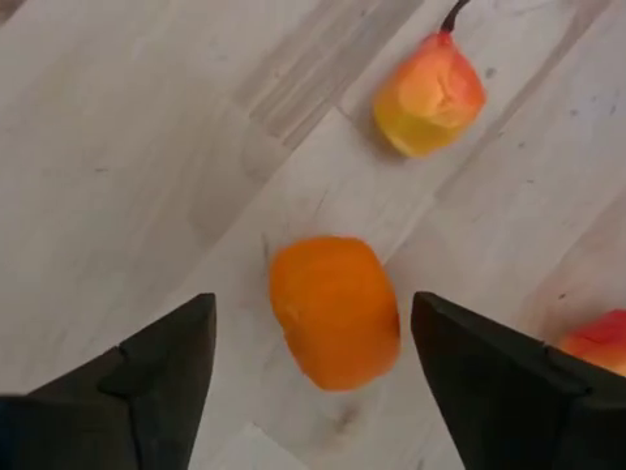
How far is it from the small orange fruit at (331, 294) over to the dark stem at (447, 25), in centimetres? I get 9.9 cm.
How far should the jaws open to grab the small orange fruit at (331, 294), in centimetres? Approximately 3.0 cm.
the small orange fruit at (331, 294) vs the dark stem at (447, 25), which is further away The dark stem, by depth.
